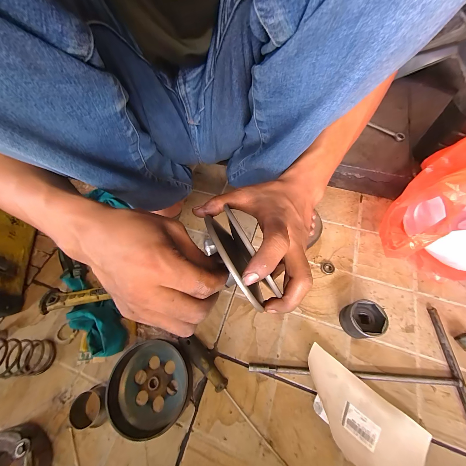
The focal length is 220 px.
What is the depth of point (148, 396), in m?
0.306
